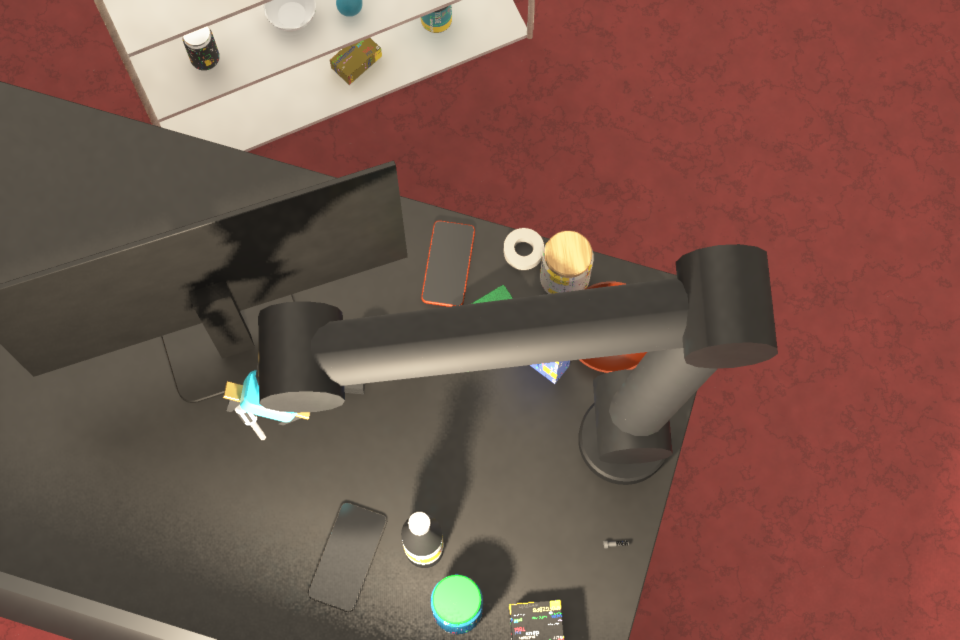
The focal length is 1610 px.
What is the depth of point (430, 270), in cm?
262.7
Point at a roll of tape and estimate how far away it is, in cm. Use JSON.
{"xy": [527, 238], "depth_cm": 263.2}
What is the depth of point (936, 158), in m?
3.70
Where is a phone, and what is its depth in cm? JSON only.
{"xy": [347, 557], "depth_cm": 248.9}
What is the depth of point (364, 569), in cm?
248.4
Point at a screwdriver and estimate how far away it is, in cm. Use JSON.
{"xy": [250, 420], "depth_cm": 227.6}
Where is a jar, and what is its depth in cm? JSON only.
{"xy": [566, 263], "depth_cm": 251.0}
